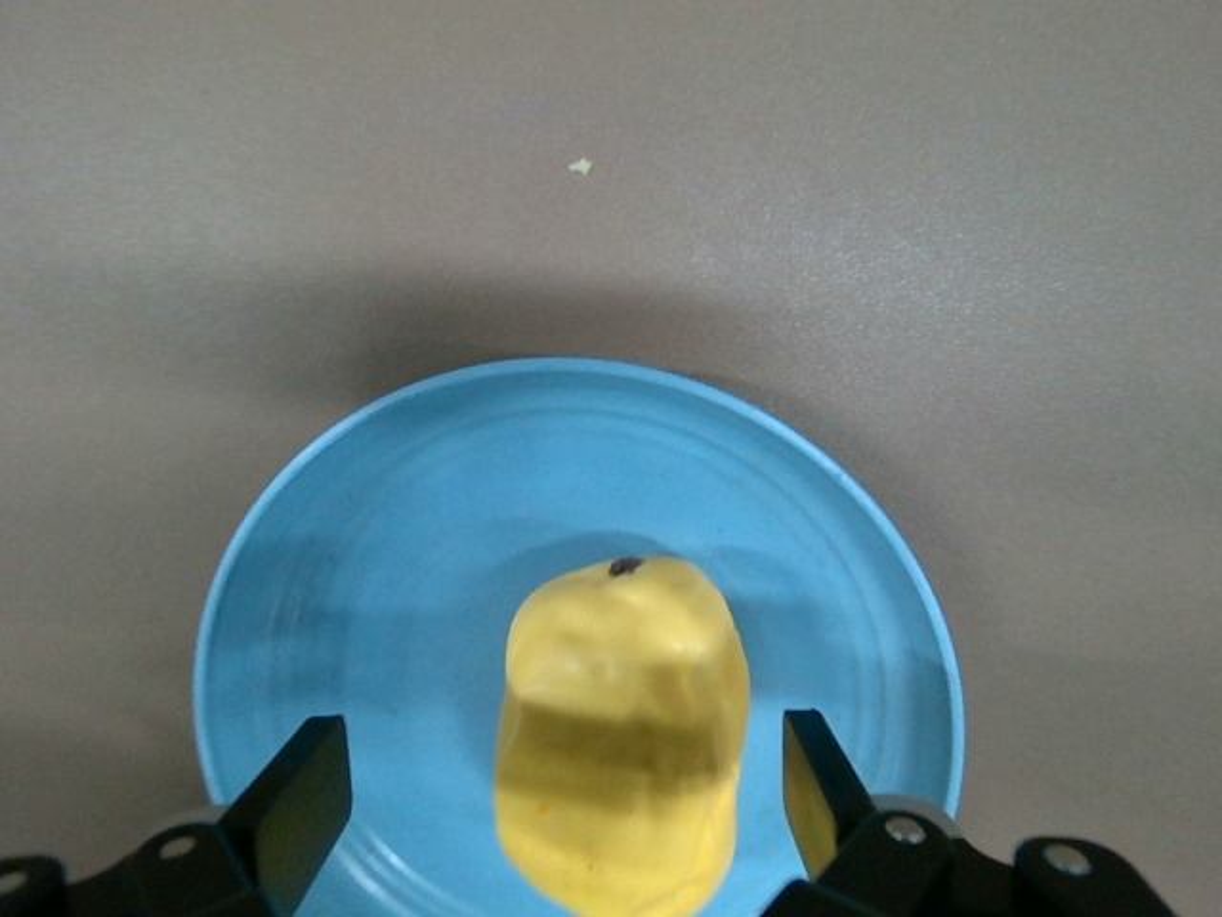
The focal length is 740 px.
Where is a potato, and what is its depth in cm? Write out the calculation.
Location: (621, 734)
Endpoints: (500, 723), (743, 749)
Size in the image = √((743 − 500)² + (749 − 723)²) = 244 px
Real size ≈ 5.4 cm
Depth = focal length × real size / size in the image = 740 × 5.4 / 244 = 16.4 cm
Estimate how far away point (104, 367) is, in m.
0.202
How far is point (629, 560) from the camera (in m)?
0.171
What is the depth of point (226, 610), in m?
0.191
